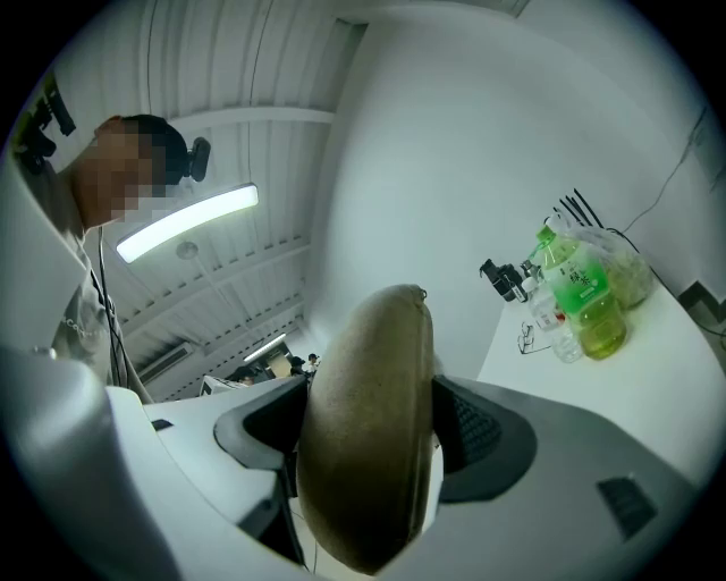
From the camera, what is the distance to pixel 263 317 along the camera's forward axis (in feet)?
11.042

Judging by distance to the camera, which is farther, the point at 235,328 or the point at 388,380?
the point at 235,328

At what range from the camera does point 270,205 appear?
5.545ft

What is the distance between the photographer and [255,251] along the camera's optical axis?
2057mm

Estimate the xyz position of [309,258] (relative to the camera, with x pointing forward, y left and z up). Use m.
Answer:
(2.757, 0.959, 0.587)

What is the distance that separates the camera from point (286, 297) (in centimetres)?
357.4

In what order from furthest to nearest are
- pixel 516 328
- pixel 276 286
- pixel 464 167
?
pixel 276 286 → pixel 464 167 → pixel 516 328

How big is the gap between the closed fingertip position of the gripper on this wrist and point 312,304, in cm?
375.2

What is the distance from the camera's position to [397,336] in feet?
0.316

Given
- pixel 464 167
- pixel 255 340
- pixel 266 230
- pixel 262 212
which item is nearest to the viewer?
pixel 464 167

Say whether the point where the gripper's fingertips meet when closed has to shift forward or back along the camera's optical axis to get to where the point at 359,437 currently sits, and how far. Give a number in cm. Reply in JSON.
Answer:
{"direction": "back", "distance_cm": 3.9}

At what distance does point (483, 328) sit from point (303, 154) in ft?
7.596

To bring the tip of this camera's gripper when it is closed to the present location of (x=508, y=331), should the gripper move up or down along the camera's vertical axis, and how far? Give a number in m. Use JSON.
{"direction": "down", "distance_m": 0.106}

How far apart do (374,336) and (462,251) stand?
1142mm

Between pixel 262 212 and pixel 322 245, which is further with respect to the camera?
pixel 322 245

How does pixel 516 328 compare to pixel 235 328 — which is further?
pixel 235 328

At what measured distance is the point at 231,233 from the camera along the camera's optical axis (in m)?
1.597

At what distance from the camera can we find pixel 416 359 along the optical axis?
0.310 feet

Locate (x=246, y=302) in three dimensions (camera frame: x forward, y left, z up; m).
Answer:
(2.701, 2.141, -0.166)

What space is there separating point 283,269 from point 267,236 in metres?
0.830

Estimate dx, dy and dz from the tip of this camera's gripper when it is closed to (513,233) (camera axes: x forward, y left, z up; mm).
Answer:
(625, -803, 378)

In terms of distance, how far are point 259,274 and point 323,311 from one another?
1.376 metres

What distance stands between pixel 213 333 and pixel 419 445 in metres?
3.926

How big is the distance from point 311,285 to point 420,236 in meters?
2.501

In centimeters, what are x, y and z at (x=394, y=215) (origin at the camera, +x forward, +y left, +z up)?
(126.2, -21.8, 61.2)

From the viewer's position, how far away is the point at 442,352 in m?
1.543

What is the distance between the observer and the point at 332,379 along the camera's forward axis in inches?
3.39
